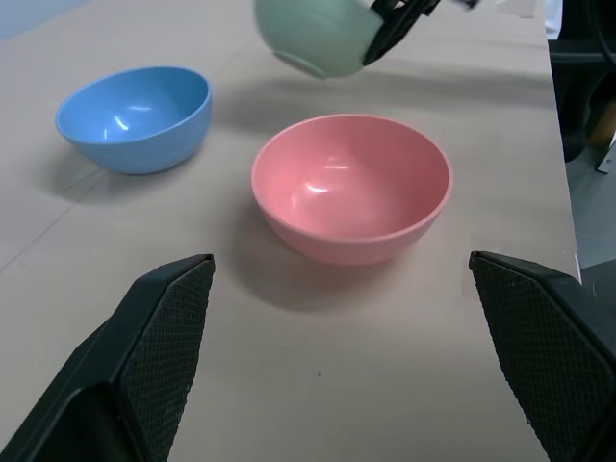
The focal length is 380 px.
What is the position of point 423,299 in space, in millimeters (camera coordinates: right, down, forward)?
(75, 44, 249)

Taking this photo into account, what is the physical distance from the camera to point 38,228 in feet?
1.05

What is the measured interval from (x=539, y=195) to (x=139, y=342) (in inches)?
13.15

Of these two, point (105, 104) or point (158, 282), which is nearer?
point (158, 282)

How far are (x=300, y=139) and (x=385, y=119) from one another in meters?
0.07

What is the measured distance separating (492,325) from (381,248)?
14.2 centimetres

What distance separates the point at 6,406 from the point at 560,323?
0.28 m

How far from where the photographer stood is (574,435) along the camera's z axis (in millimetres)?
63

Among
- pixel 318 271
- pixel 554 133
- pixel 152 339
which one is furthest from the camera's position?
pixel 554 133

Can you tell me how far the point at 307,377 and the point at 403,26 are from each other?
0.985ft

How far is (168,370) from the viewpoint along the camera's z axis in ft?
0.23

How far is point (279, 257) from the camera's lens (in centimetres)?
28.0

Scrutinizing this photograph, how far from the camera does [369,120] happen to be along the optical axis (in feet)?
0.98

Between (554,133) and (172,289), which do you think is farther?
(554,133)

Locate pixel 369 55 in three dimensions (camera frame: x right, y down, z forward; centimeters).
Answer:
(5.7, -16.7, 35.4)

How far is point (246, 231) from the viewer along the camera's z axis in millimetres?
298

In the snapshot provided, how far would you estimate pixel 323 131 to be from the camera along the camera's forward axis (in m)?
0.31

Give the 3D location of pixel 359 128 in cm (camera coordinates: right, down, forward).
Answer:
(4.1, -8.5, 30.7)

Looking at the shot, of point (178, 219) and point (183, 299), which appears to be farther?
point (178, 219)

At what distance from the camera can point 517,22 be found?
54.5cm

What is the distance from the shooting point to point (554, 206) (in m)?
0.30

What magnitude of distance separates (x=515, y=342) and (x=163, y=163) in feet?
1.07

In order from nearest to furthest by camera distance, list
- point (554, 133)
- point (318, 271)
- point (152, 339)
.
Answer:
1. point (152, 339)
2. point (318, 271)
3. point (554, 133)
